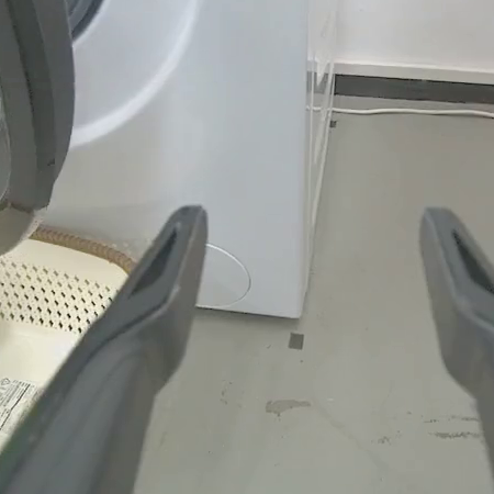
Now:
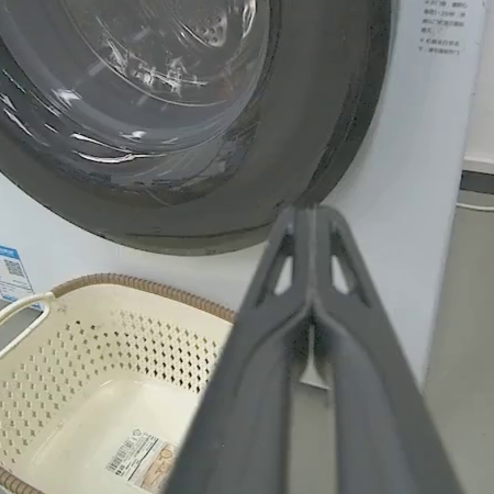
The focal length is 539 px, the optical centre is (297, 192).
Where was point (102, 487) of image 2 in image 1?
out of view
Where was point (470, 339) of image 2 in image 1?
[353, 241]
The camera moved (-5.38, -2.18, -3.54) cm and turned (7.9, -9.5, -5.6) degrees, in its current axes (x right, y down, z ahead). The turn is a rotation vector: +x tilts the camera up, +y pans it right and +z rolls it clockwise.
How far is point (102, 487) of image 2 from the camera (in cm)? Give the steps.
In image 1: out of view, so can't triangulate
Depth ~ 57.8 cm
